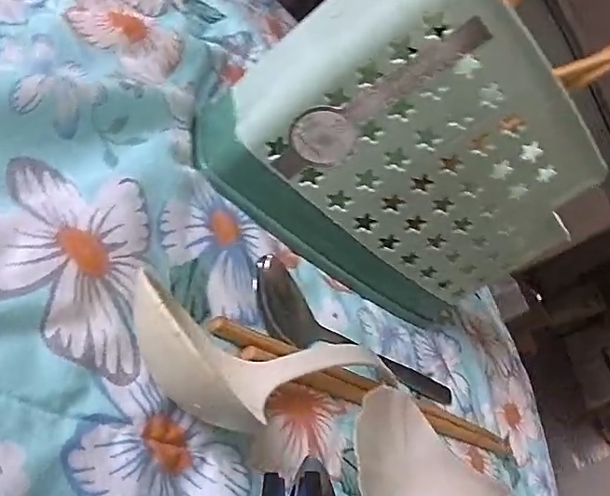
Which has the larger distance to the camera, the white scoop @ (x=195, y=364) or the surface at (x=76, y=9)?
the surface at (x=76, y=9)
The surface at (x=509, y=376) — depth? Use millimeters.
Roughly 405 mm.
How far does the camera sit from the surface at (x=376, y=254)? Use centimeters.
Its depth is about 27.9 cm.
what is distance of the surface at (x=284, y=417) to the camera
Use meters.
I'd say 0.199 m.
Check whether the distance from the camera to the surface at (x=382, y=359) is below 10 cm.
No
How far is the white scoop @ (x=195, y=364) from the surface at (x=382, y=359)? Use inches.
I'd say 6.2 in.
